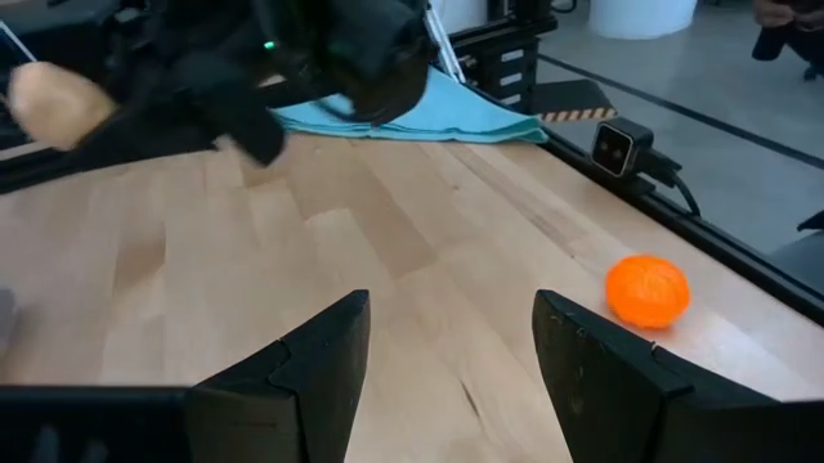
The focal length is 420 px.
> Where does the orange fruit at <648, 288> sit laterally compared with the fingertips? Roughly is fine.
14 cm to the right
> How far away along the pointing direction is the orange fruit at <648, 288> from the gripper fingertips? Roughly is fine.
15 cm
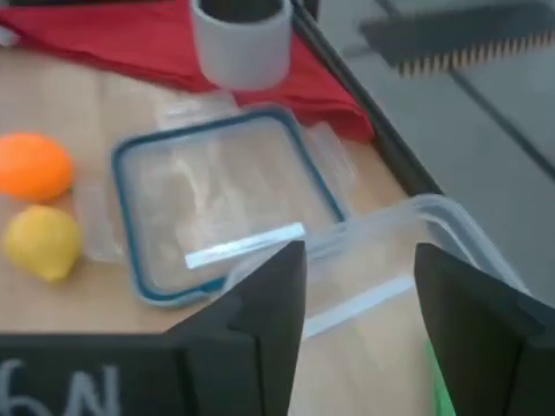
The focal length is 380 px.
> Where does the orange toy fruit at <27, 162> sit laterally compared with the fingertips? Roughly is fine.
23 cm to the left
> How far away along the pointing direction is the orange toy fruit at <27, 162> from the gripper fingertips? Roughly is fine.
17 cm
